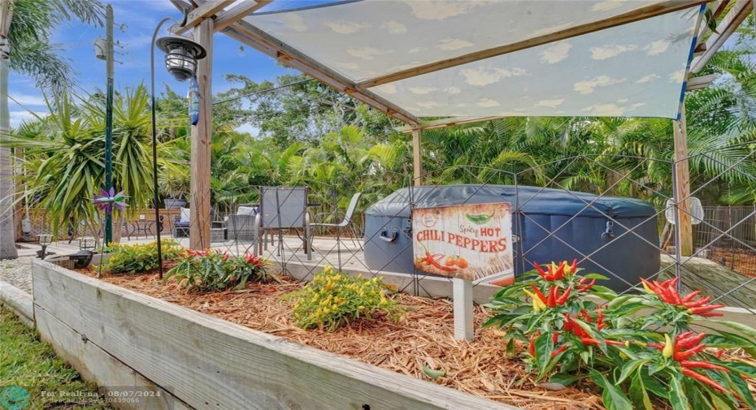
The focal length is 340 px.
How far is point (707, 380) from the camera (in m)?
0.59
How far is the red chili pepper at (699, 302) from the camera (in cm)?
71.3
